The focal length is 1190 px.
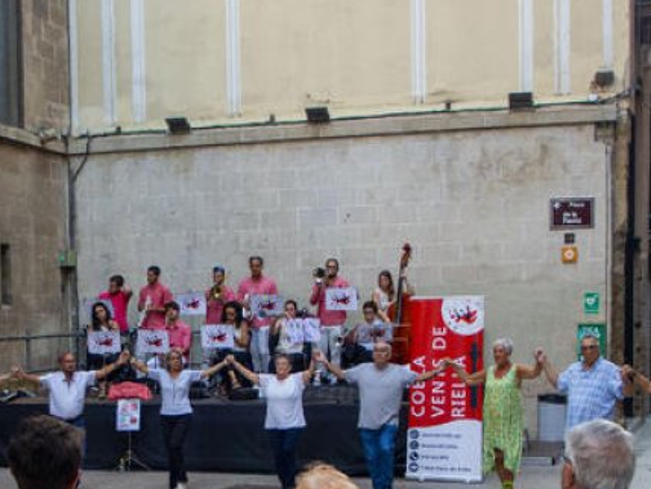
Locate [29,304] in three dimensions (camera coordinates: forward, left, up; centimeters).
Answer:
(1920, 489, -98)

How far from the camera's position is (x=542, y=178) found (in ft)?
61.5

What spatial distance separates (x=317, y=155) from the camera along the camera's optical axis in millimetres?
19687

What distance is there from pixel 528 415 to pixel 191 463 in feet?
19.2

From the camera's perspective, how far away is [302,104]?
19.8 meters

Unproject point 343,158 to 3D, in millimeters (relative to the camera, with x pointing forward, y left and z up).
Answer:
(19562, -258, 1370)

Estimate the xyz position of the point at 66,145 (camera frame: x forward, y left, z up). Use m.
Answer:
(20.46, 4.52, 1.74)

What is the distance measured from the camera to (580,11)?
61.7 feet

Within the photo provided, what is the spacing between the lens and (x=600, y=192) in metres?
18.5

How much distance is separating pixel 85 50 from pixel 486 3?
268 inches

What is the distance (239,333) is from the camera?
17.5 m

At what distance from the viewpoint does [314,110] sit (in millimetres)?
19483

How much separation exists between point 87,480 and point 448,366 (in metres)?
4.75

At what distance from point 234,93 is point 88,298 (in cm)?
434

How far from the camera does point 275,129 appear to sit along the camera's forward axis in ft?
65.0

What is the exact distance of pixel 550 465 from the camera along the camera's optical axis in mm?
16035

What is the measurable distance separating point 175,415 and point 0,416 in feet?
12.6

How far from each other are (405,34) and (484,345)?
17.7 feet
